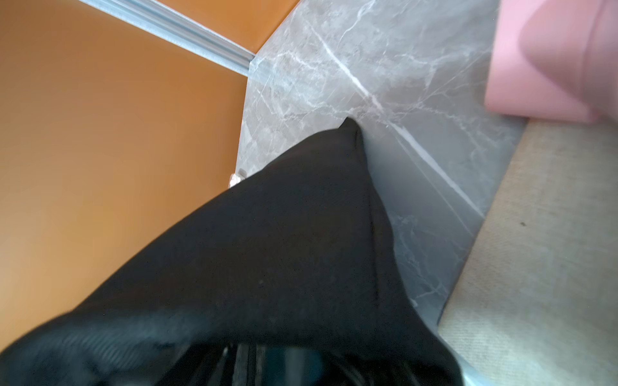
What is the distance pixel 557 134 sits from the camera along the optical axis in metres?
0.102

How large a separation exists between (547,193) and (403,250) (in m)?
0.082

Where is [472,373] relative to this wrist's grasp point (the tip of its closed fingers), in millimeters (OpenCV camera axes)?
(93, 45, 24)

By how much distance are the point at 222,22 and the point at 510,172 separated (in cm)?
56.3

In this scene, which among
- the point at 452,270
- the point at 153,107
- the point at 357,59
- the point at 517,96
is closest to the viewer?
the point at 517,96

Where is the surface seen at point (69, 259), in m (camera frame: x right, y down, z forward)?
(-0.434, 0.123, 0.402)

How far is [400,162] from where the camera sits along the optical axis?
171 mm

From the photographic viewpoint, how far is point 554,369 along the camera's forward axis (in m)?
0.095

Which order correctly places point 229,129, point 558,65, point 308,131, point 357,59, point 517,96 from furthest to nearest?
point 229,129 → point 308,131 → point 357,59 → point 517,96 → point 558,65

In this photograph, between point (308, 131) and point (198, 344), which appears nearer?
point (198, 344)

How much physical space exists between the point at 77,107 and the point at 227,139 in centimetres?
27.6

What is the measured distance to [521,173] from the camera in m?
0.111

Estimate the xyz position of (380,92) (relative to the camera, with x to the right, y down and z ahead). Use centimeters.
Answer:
(7.1, -8.1, 19.6)

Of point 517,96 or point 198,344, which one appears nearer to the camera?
point 198,344

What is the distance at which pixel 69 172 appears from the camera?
0.398 metres

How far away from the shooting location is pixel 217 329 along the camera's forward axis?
0.056 m

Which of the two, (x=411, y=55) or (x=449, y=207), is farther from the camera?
(x=411, y=55)

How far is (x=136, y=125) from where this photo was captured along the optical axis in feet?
1.485

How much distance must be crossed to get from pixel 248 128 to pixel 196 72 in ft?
0.635

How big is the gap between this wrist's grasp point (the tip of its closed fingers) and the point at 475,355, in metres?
0.103

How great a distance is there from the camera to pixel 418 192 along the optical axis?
6.16 inches

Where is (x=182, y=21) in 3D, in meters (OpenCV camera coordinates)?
(-0.260, -0.337, 0.468)

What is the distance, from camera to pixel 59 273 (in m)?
0.396

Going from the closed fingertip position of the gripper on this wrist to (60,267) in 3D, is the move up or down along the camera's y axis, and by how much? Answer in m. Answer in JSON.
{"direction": "down", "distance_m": 0.085}

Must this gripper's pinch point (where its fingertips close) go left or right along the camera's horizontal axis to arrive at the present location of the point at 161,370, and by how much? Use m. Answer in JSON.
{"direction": "left", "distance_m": 0.036}

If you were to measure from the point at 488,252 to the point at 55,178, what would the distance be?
61.2cm

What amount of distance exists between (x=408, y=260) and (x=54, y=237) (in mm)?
576
